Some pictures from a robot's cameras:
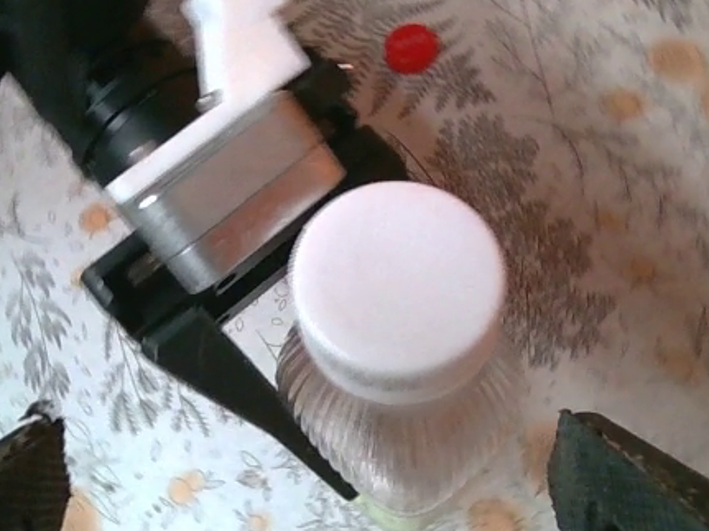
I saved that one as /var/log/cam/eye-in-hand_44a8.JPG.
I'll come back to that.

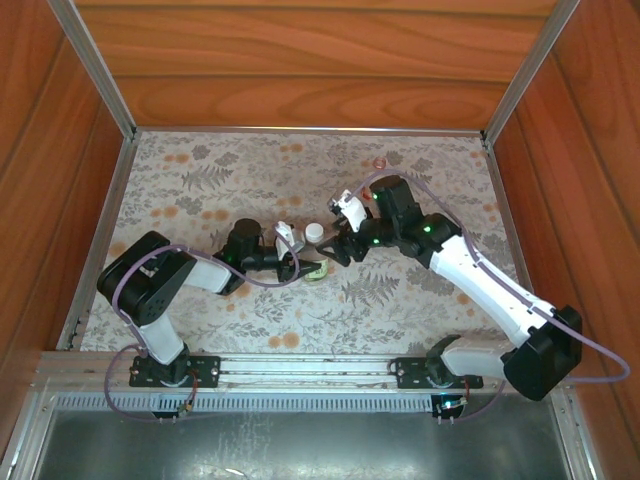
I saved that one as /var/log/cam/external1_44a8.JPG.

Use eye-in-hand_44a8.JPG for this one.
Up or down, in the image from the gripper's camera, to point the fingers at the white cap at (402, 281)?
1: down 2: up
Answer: 2: up
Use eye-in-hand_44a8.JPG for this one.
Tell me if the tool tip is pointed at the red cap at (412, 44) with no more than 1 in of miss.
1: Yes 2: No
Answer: 2: No
